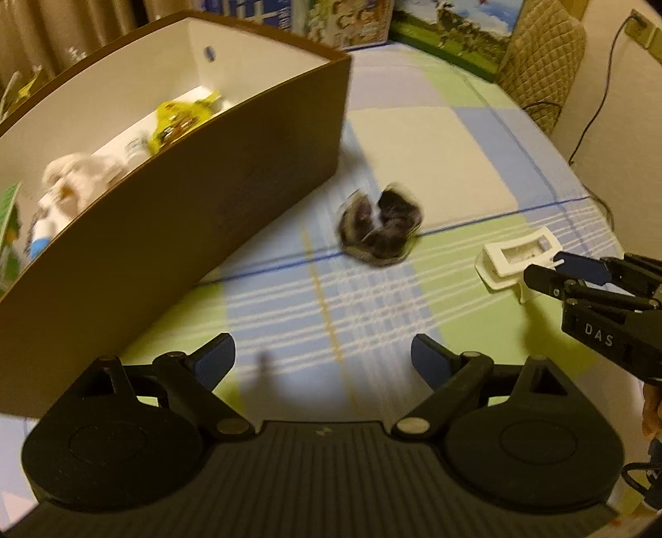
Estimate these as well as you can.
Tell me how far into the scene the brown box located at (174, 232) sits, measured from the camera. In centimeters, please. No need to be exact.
around 16 centimeters
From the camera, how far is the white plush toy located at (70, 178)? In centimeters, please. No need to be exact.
around 20 centimeters
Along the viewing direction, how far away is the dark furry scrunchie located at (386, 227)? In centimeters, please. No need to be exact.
around 21 centimeters
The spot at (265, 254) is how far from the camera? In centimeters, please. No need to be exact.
around 23 centimeters
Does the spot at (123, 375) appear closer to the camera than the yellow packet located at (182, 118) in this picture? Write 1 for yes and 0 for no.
1
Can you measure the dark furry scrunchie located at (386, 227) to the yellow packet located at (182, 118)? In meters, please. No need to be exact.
around 0.24 meters
